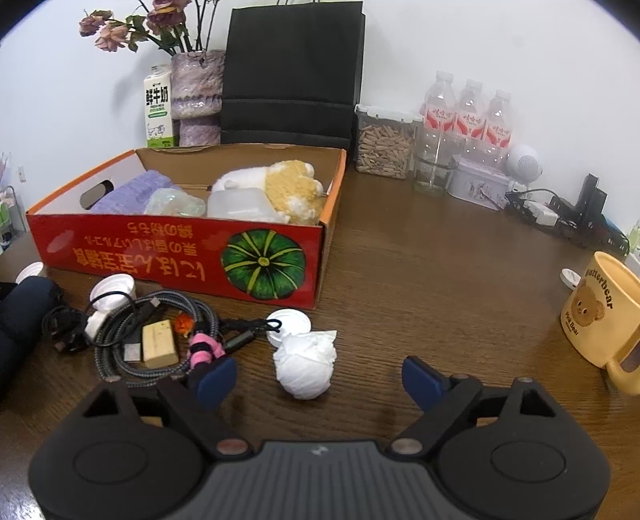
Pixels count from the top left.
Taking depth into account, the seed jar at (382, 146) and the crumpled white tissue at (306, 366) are 17 inches apart.
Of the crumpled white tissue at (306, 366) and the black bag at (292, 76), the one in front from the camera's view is the crumpled white tissue.
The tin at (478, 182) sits 17 inches from the camera.
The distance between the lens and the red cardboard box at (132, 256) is 8 inches.
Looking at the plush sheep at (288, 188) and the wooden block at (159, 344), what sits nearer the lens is the wooden block.
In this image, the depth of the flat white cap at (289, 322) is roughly 8 inches.
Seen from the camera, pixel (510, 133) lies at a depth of 17 inches.
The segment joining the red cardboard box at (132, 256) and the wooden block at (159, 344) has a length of 3 inches.
